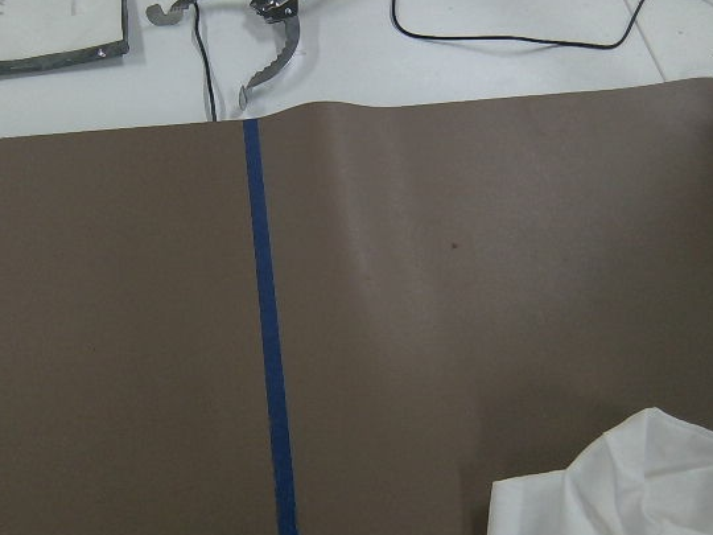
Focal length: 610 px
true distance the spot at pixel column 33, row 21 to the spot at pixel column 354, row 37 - 0.315 metres
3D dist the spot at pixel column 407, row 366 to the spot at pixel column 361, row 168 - 0.140 metres
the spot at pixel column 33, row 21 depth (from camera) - 0.598 metres
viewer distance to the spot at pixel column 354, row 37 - 0.616 metres
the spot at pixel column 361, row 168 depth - 0.412 metres
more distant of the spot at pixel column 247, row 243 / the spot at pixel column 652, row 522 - The spot at pixel column 247, row 243
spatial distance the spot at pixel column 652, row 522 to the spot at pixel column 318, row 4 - 0.547 metres
